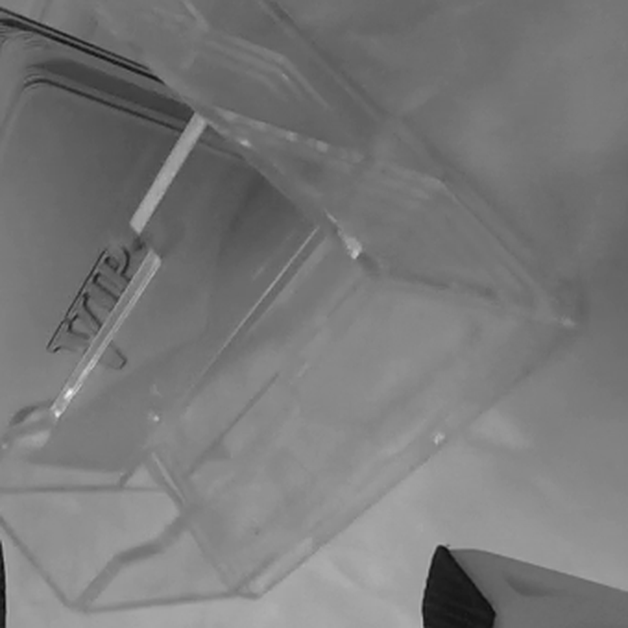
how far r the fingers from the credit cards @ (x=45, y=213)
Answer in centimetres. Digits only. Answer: 6.1
